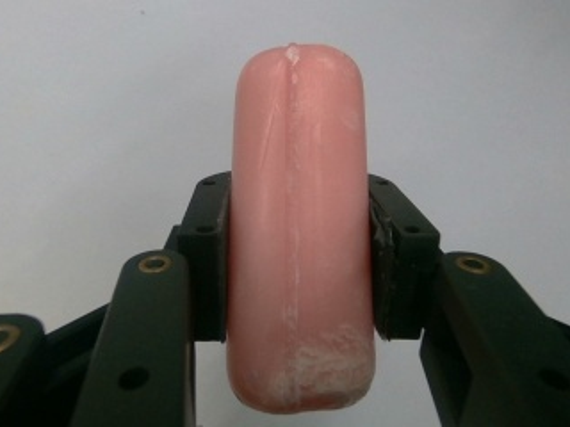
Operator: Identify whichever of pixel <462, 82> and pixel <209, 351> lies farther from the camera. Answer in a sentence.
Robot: Of the pair pixel <462, 82> and pixel <209, 351>, the one farther out is pixel <462, 82>.
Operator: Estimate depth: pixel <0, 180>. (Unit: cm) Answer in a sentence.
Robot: The distance from the camera to pixel <0, 180> is 21.0 centimeters.
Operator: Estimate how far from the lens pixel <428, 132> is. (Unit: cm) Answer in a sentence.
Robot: In this image, the depth of pixel <428, 132> is roughly 23.7 centimeters.
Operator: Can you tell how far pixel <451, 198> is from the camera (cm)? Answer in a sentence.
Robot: The distance between the lens and pixel <451, 198> is 22.5 centimeters.
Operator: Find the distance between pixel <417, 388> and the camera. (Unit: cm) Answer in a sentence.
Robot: Seen from the camera, pixel <417, 388> lies at a depth of 19.3 centimeters.
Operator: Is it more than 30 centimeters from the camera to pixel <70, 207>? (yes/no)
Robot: No.
